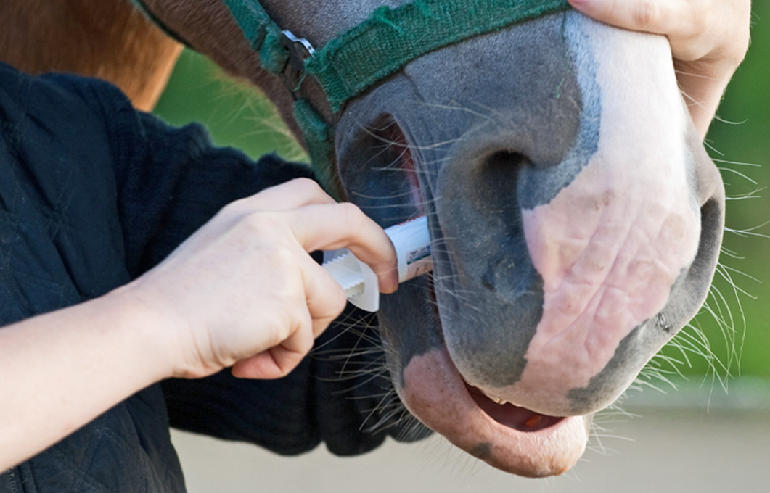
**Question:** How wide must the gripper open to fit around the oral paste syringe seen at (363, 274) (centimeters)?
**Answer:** Side to side, the width of the oral paste syringe seen at (363, 274) is about 2.6cm.

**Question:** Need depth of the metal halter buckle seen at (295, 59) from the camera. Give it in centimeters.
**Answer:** The image puts the metal halter buckle seen at (295, 59) at a depth of 69.3cm.

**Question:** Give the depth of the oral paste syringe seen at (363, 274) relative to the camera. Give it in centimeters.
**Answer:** Relative to the camera, the oral paste syringe seen at (363, 274) sits at a depth of 57.8cm.

